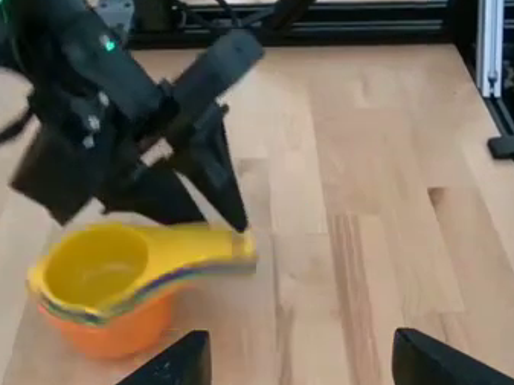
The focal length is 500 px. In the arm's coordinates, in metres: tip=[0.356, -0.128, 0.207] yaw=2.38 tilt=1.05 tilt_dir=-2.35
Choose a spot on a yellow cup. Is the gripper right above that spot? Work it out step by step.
Yellow cup: pixel (98, 268)
Going straight down, the gripper lands: below the image
Error right in the image ≈ -0.117 m
Error up in the image ≈ 0.161 m
Image right, in the arm's axes = (cos(yaw), sin(yaw)) = (cos(2.38), sin(2.38)) = (-0.724, 0.690)
Image up, in the arm's axes = (-sin(yaw), cos(yaw)) = (-0.690, -0.724)
Move = error right * image right + error up * image up = -0.117 * (-0.724, 0.690) + 0.161 * (-0.690, -0.724) = (-0.026, -0.197) m
Goal = tip + move = (0.356, -0.128) + (-0.026, -0.197) = (0.330, -0.325) m
Distance to move = sqrt((-0.026)^2 + (-0.197)^2) = 0.199 m
Lined up (within 0.02 m)? 0.199 >= 0.02, so no
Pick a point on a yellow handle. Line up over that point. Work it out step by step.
Yellow handle: pixel (206, 249)
Going straight down, the gripper lands: below the image
Error right in the image ≈ -0.042 m
Error up in the image ≈ 0.158 m
Image right, in the arm's axes = (cos(yaw), sin(yaw)) = (cos(2.38), sin(2.38)) = (-0.724, 0.690)
Image up, in the arm's axes = (-sin(yaw), cos(yaw)) = (-0.690, -0.724)
Move = error right * image right + error up * image up = -0.042 * (-0.724, 0.690) + 0.158 * (-0.690, -0.724) = (-0.079, -0.143) m
Goal = tip + move = (0.356, -0.128) + (-0.079, -0.143) = (0.277, -0.271) m
Distance to move = sqrt((-0.079)^2 + (-0.143)^2) = 0.163 m
Lined up already (within 0.02 m)? 0.163 >= 0.02, so no
